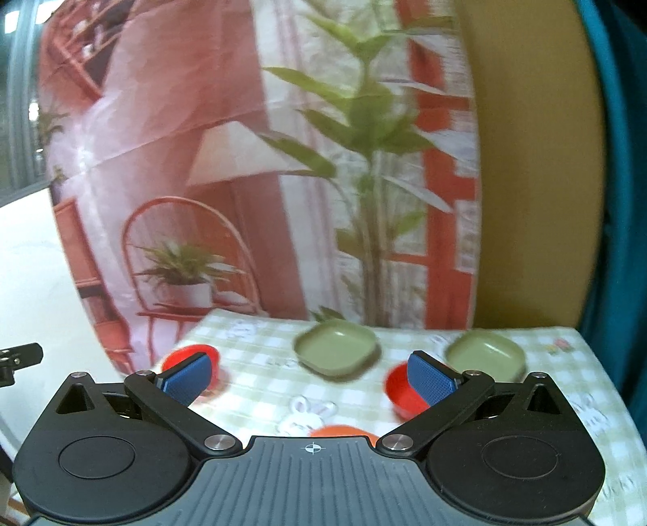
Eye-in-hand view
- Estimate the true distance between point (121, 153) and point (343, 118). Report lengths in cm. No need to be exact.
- ~56 centimetres
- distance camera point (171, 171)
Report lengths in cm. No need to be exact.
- ~62 centimetres
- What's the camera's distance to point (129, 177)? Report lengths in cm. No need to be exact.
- ~64 centimetres
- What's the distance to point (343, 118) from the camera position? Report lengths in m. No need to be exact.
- ~0.50 metres
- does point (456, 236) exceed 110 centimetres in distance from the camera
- no
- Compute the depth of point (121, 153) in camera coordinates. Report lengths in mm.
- ~614 millimetres
